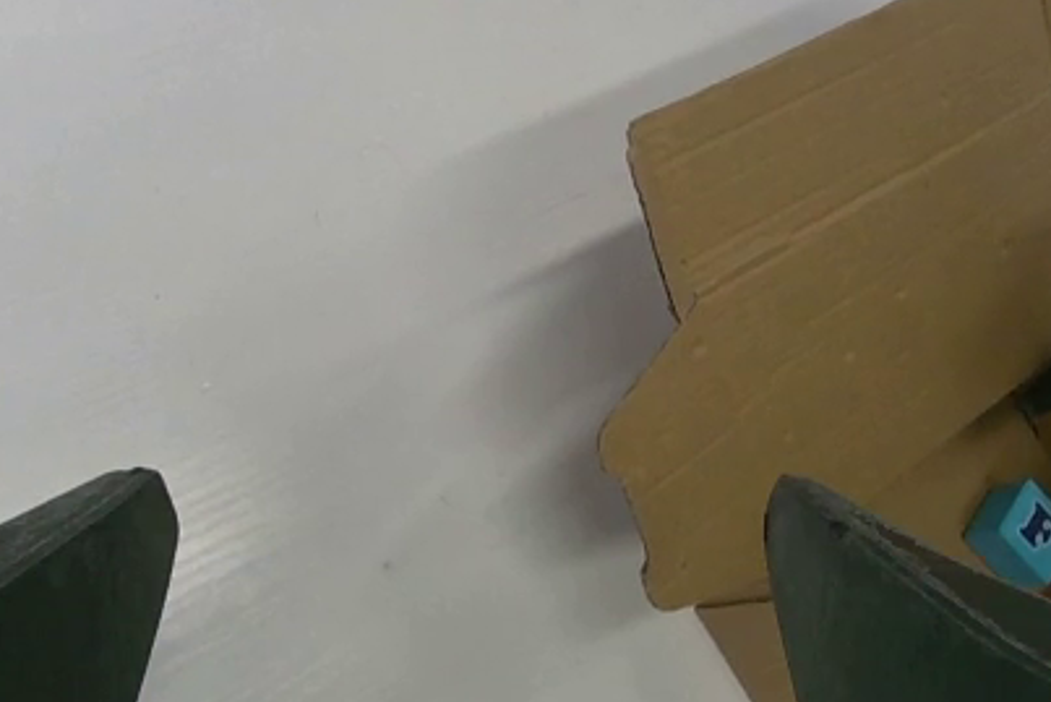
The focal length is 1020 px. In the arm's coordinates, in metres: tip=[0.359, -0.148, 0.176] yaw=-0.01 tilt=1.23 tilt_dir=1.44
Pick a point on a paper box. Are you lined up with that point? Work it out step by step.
Paper box: pixel (877, 264)
Spot straight below the gripper: (294, 599)
Error right in the picture ≈ 0.155 m
Error up in the picture ≈ 0.099 m
Picture right, in the arm's axes = (cos(yaw), sin(yaw)) = (cos(-0.01), sin(-0.01)) = (1.000, -0.010)
Picture up, in the arm's axes = (-sin(yaw), cos(yaw)) = (0.010, 1.000)
Move = error right × picture right + error up × picture up = 0.155 × (1.000, -0.010) + 0.099 × (0.010, 1.000) = (0.156, 0.097) m
New position = tip + move = (0.359, -0.148) + (0.156, 0.097) = (0.515, -0.051) m
Length of the move = √(0.156² + 0.097²) = 0.184 m
Lined up (within 0.02 m)? 0.184 ≥ 0.02, so no
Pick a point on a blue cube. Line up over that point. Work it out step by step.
Blue cube: pixel (1021, 528)
Spot straight below the gripper: (294, 599)
Error right in the picture ≈ 0.260 m
Error up in the picture ≈ 0.036 m
Picture right, in the arm's axes = (cos(yaw), sin(yaw)) = (cos(-0.01), sin(-0.01)) = (1.000, -0.010)
Picture up, in the arm's axes = (-sin(yaw), cos(yaw)) = (0.010, 1.000)
Move = error right × picture right + error up × picture up = 0.260 × (1.000, -0.010) + 0.036 × (0.010, 1.000) = (0.260, 0.033) m
New position = tip + move = (0.359, -0.148) + (0.260, 0.033) = (0.619, -0.115) m
Length of the move = √(0.260² + 0.033²) = 0.262 m
Lined up already (within 0.02 m)? 0.262 ≥ 0.02, so no
